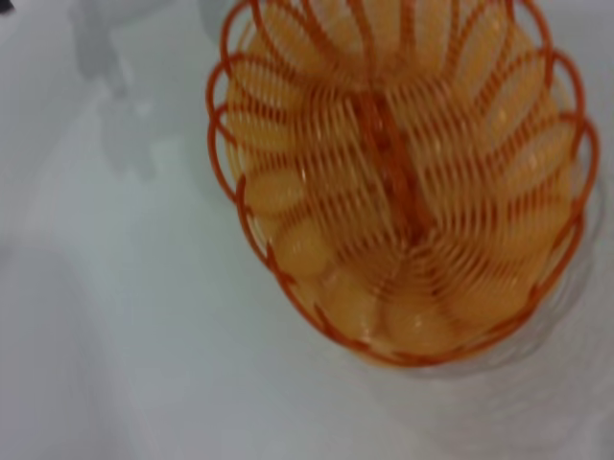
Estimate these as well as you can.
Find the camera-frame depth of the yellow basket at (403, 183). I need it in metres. roughly 0.257 metres
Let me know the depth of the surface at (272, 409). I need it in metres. roughly 0.257 metres
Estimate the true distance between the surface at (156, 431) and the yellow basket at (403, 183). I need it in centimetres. roughly 15.6 centimetres
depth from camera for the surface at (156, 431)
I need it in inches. roughly 10.3 inches
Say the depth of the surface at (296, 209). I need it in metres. roughly 0.251 metres
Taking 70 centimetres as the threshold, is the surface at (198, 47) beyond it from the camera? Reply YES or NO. NO
